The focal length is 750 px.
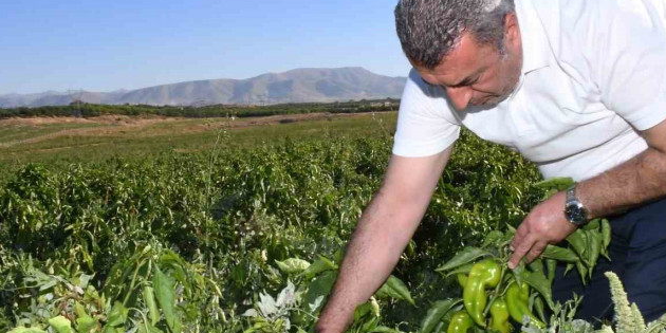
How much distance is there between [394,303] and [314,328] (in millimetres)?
2622

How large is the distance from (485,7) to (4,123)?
82.7 m

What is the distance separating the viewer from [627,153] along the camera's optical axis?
2094 millimetres

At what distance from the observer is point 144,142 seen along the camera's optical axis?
4716cm

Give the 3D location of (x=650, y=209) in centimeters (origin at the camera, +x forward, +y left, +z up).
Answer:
(203, -87, -12)

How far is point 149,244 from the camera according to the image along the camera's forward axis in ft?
4.84

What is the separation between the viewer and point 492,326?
1.67 metres

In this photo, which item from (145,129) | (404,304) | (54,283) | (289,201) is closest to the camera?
(54,283)

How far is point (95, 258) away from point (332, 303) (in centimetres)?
408

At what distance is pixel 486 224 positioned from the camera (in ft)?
14.1

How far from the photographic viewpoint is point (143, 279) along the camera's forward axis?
139 centimetres

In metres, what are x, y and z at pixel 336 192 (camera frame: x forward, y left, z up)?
(5.67, -0.03, -0.20)

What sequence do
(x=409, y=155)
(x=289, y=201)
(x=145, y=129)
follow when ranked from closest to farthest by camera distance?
(x=409, y=155)
(x=289, y=201)
(x=145, y=129)

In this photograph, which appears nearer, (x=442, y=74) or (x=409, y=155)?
(x=442, y=74)

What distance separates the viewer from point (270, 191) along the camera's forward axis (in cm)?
561

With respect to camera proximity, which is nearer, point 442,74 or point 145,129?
point 442,74

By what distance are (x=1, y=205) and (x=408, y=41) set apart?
6.95m

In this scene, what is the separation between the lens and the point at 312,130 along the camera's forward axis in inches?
1820

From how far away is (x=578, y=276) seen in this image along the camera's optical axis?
2.28 metres

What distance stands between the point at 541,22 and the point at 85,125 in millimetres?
78488

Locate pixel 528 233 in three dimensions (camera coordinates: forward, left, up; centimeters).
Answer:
(173, -45, -15)

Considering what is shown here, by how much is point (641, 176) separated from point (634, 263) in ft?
1.08

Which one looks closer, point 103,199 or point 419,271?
point 419,271
